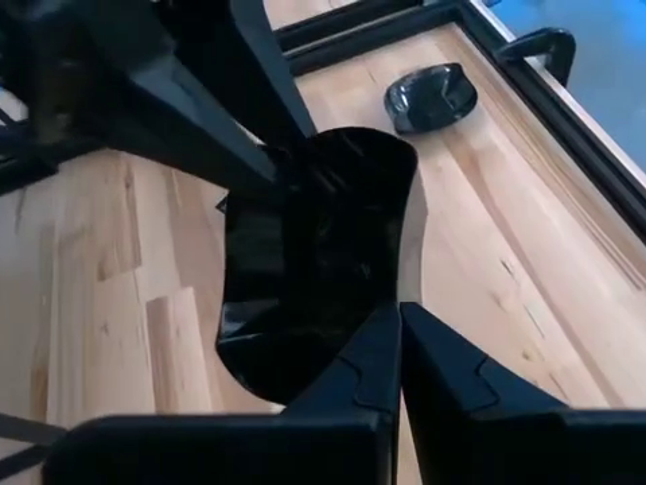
A string stretched from pixel (238,332) to pixel (568,357) would measure 25.9 cm.
Depth comparison of pixel (568,357) and pixel (238,332): the farther is pixel (568,357).
Out of pixel (548,123) and pixel (347,240), the one further from the camera is pixel (548,123).
